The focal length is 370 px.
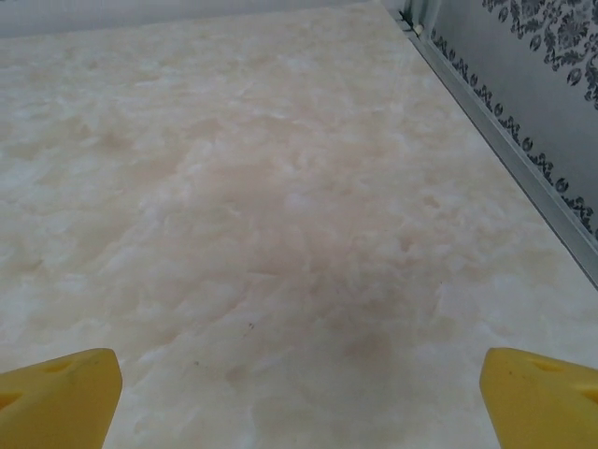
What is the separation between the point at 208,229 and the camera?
27.8cm

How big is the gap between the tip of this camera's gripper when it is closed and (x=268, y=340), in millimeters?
142

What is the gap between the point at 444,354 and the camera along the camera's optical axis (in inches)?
8.86

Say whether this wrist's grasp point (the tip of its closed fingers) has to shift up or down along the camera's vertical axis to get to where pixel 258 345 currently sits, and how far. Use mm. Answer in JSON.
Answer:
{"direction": "down", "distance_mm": 37}

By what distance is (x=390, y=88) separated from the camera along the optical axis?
385mm

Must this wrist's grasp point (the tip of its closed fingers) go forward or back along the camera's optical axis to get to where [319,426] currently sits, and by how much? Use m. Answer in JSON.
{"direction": "forward", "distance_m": 0.108}

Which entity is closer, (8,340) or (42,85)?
(8,340)

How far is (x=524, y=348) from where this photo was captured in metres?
0.227

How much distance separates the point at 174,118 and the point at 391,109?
0.213 m

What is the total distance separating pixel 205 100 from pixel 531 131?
13.25 inches

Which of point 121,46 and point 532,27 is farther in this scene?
point 121,46

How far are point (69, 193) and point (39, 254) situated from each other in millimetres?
59

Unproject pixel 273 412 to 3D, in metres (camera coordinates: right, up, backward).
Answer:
(-0.015, -0.103, -0.206)

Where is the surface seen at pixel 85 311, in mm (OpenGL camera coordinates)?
(-141, -54, -240)

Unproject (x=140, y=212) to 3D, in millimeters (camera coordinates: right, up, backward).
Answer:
(-124, 12, -288)

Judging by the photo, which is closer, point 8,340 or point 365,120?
point 8,340

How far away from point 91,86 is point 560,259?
46.0 cm

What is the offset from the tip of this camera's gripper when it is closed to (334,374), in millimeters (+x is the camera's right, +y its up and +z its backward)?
(20, -51, -125)

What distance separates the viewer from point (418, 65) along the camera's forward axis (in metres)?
0.410

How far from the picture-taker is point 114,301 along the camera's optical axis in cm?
24.4

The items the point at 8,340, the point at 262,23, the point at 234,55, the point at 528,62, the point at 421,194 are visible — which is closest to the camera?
the point at 8,340

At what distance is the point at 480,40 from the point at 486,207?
0.253 metres

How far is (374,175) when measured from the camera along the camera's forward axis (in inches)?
12.29

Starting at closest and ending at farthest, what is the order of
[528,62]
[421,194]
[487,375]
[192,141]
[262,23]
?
1. [487,375]
2. [421,194]
3. [192,141]
4. [528,62]
5. [262,23]

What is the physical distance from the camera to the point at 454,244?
272 mm

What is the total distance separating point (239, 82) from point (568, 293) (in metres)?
0.347

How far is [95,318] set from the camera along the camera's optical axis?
23.7 cm
